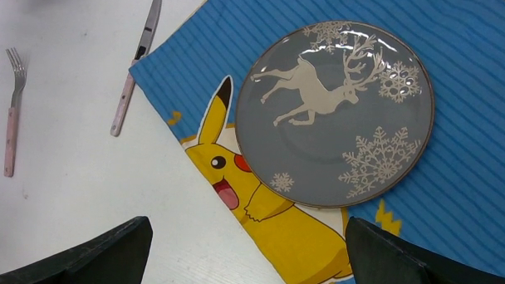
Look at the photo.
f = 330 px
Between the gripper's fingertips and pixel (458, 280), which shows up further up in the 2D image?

The gripper's fingertips.

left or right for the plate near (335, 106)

right

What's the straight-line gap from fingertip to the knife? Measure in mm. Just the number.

414

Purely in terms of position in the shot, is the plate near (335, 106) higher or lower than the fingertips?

Higher.

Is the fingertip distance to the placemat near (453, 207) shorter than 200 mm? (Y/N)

N.

